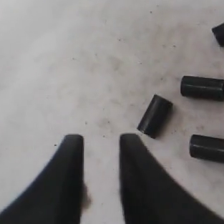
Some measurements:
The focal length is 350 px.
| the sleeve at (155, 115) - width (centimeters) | 2 |
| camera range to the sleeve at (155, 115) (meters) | 0.30 |
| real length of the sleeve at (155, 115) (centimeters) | 3 |
